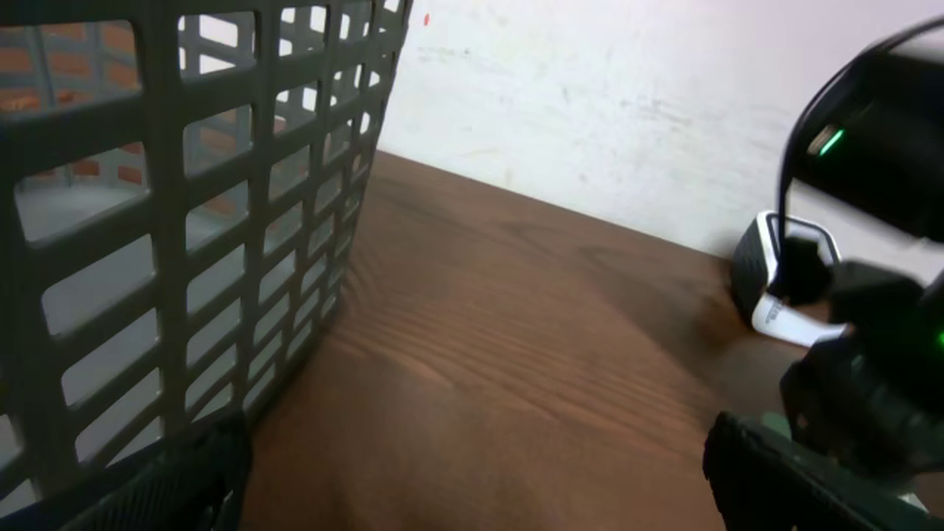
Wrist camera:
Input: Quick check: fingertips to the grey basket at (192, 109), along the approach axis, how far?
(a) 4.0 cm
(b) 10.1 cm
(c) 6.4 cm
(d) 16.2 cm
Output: (a) 4.0 cm
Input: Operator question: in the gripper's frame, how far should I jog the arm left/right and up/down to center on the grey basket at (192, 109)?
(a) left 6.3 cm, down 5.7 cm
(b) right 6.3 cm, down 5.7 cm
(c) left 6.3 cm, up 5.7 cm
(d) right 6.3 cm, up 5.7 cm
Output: (c) left 6.3 cm, up 5.7 cm
